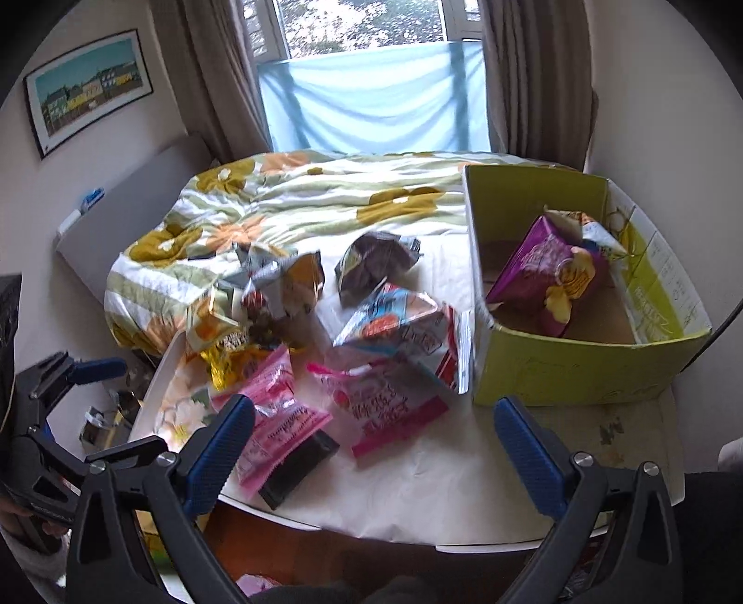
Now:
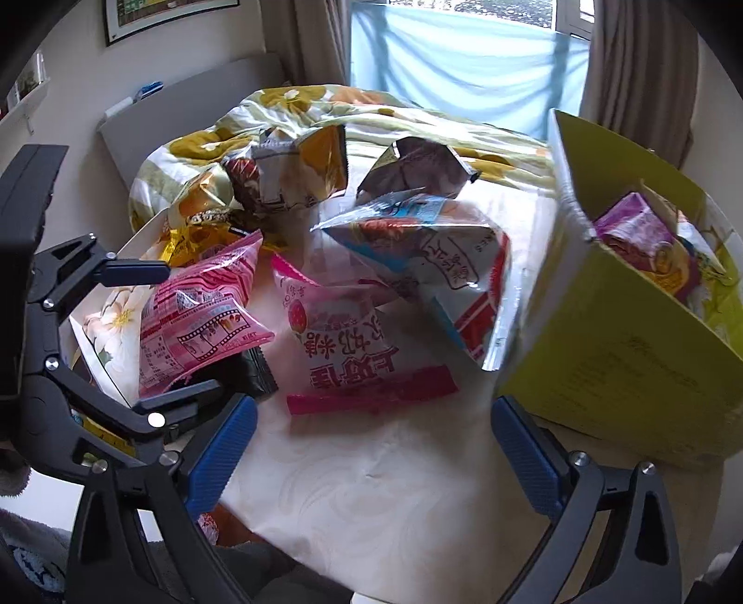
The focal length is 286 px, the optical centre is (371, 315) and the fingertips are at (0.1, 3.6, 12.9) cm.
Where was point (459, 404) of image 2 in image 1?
[453, 415]
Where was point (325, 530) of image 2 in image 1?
[404, 514]
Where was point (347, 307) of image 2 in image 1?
[369, 383]
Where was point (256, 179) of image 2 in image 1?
[265, 305]
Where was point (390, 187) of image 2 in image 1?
[361, 282]
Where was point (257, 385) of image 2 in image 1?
[324, 447]
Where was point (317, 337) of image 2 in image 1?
[359, 407]
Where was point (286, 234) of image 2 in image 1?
[296, 336]
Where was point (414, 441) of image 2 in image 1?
[434, 445]
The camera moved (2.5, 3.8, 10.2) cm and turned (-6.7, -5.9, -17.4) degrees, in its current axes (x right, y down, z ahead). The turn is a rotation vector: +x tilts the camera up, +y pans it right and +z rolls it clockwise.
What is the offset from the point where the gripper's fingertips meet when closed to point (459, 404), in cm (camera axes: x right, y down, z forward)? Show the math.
Match in image 1: (453, 415)
Lens distortion: small
Corrected for the turn = (453, 415) rotated by (6.7, 5.9, 17.4) degrees = (453, 405)
Parallax in x = 453 - 459 = -6 px, too small to triangulate
Depth: about 16.9 cm
Right of the camera: about 5.6 cm
Down from the camera: about 5.7 cm
Offset = (right, down, depth) - fingertips = (5.6, 5.7, 16.9) - (0.1, 3.6, 12.9) = (5.5, 2.1, 4.0) cm
Between the fingers? no
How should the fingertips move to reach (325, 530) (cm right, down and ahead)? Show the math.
Match in image 1: (404, 514)
Lens distortion: too large to triangulate
Depth: about 12.2 cm
Right of the camera: about -2.5 cm
Down from the camera: about 11.7 cm
Offset = (right, down, depth) - fingertips = (-2.5, 11.7, 12.2) - (0.1, 3.6, 12.9) = (-2.6, 8.1, -0.7) cm
Between the fingers? no
